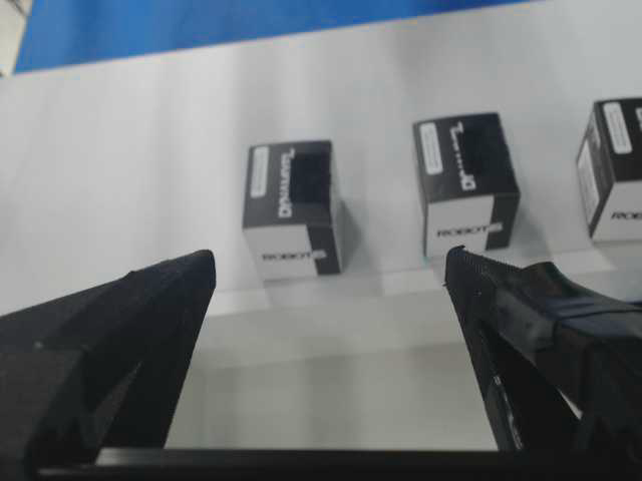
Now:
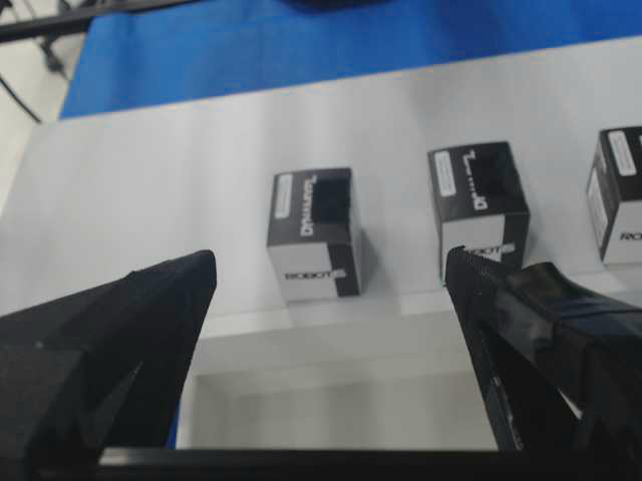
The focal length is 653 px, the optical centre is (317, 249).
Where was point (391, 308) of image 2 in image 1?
[373, 288]
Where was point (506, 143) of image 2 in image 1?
[495, 115]
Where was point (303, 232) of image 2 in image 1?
[281, 214]
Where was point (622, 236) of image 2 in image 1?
[613, 216]
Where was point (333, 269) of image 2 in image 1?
[313, 250]
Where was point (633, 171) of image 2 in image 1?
[628, 149]
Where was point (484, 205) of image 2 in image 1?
[472, 185]
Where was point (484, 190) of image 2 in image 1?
[472, 168]
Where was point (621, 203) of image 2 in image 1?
[615, 183]
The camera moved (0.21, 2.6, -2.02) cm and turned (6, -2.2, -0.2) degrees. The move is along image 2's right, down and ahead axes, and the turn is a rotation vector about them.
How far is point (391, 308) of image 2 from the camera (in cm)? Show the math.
Same point in image 1: (373, 288)
Lens distortion: small
Corrected for the turn = (373, 288) rotated by (-6, 2.2, 0.2) degrees = (399, 358)
Shift in y = 358 − 308 = 50 px
Pixels from centre = 358 − 249 = 109 px
Depth = (focal length × move down − pixels from centre × move ahead) / shift = (653 × 2.6 − 109 × (-2.02)) / 50 = (1697.8 − (-220.18)) / 50 = 1917.98 / 50 = 38.4 cm
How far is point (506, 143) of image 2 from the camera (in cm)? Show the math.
Same point in image 1: (495, 115)
Lens distortion: small
Corrected for the turn = (495, 115) rotated by (-6, 2.2, 0.2) degrees = (520, 185)
Shift in y = 185 − 143 = 42 px
Pixels from centre = 185 − 249 = -64 px
Depth = (focal length × move down − pixels from centre × move ahead) / shift = (653 × 2.6 − (-64) × (-2.02)) / 42 = (1697.8 − 129.28) / 42 = 1568.52 / 42 = 37.3 cm
